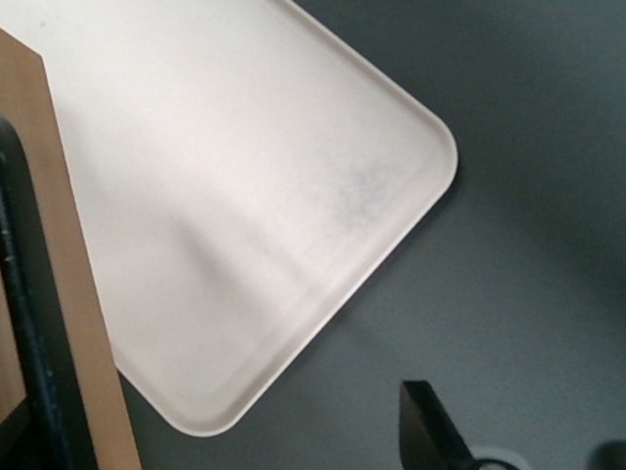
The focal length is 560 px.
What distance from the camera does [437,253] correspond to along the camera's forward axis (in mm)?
381

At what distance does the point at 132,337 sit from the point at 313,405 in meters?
0.135

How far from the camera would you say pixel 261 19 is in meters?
0.395

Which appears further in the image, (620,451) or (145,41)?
(145,41)

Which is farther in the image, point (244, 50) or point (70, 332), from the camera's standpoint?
point (244, 50)

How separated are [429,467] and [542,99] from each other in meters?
0.321

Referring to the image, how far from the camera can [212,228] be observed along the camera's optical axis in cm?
39.4

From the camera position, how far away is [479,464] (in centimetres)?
10.5

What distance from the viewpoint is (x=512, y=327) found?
1.232 ft

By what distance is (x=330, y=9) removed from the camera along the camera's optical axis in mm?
392

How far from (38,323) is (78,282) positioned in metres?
0.096

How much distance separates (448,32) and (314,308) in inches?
8.24

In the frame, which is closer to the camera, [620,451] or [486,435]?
[620,451]

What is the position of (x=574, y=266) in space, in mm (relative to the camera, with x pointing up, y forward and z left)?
(-19, 374, -165)

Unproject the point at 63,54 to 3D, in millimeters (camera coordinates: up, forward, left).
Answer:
(138, 407, 191)

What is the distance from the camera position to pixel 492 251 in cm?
37.8

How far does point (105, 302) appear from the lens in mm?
399

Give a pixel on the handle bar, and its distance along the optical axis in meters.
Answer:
[24,270], 0.120 meters
